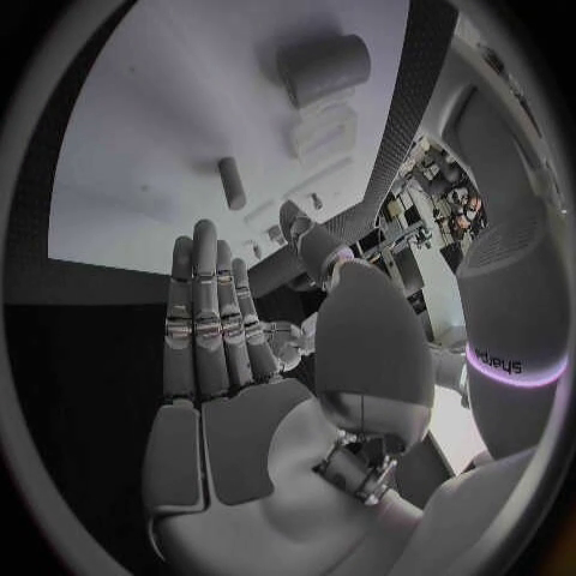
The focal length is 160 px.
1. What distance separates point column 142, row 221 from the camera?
125 mm
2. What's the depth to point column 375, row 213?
459 mm
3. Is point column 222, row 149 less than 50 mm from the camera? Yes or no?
no
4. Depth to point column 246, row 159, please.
137 mm
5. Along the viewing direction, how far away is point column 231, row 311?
95 mm
